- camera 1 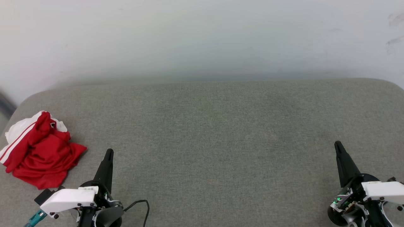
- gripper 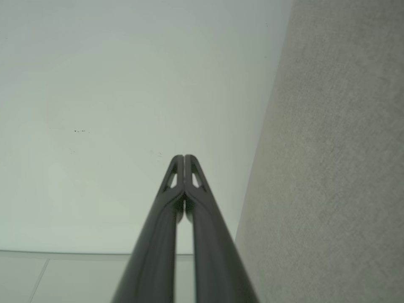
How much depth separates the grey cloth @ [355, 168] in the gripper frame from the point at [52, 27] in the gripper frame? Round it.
approximately 10 inches
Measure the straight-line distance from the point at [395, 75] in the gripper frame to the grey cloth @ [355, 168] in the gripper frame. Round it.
approximately 3 inches
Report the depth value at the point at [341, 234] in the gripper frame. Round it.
approximately 7 inches
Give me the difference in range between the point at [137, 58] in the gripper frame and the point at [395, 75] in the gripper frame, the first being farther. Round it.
approximately 14 inches
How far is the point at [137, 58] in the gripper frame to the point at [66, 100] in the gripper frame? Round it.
approximately 9 inches
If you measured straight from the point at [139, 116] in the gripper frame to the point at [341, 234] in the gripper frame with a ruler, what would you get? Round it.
approximately 20 inches
